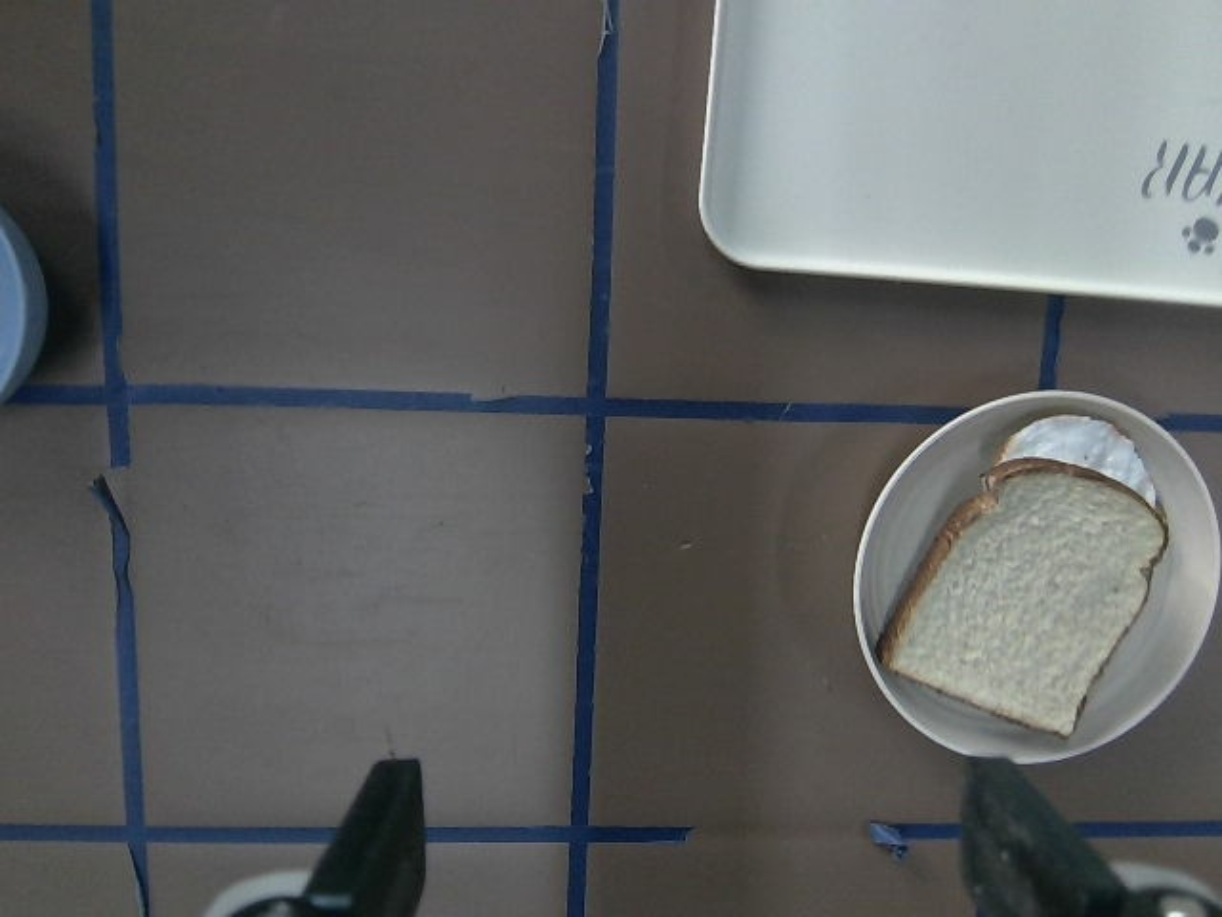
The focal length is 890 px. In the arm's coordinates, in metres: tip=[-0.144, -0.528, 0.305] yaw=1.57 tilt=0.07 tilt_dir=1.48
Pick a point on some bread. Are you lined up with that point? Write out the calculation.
Bread: pixel (1028, 587)
Where the gripper would land: (603, 502)
Gap right in the image ≈ 0.213 m
Gap up in the image ≈ -0.046 m
Image right, in the arm's axes = (cos(yaw), sin(yaw)) = (cos(1.57), sin(1.57)) = (0.001, 1.000)
Image up, in the arm's axes = (-sin(yaw), cos(yaw)) = (-1.000, 0.001)
Move = gap right · image right + gap up · image up = 0.213 · (0.001, 1.000) + (-0.046) · (-1.000, 0.001) = (0.046, 0.213) m
Goal = tip + move = (-0.144, -0.528) + (0.046, 0.213) = (-0.098, -0.315) m
Distance to move = √(0.046² + 0.213²) = 0.218 m
Lined up (within 0.02 m)? 0.218 ≥ 0.02, so no
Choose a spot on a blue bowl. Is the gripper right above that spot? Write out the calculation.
Blue bowl: pixel (23, 291)
Where the gripper would land: (603, 502)
Gap right in the image ≈ -0.252 m
Gap up in the image ≈ 0.110 m
Image right, in the arm's axes = (cos(yaw), sin(yaw)) = (cos(1.57), sin(1.57)) = (0.001, 1.000)
Image up, in the arm's axes = (-sin(yaw), cos(yaw)) = (-1.000, 0.001)
Move = gap right · image right + gap up · image up = -0.252 · (0.001, 1.000) + 0.110 · (-1.000, 0.001) = (-0.110, -0.252) m
Goal = tip + move = (-0.144, -0.528) + (-0.110, -0.252) = (-0.254, -0.780) m
Distance to move = √((-0.110)² + (-0.252)²) = 0.275 m
Lined up (within 0.02 m)? 0.275 ≥ 0.02, so no
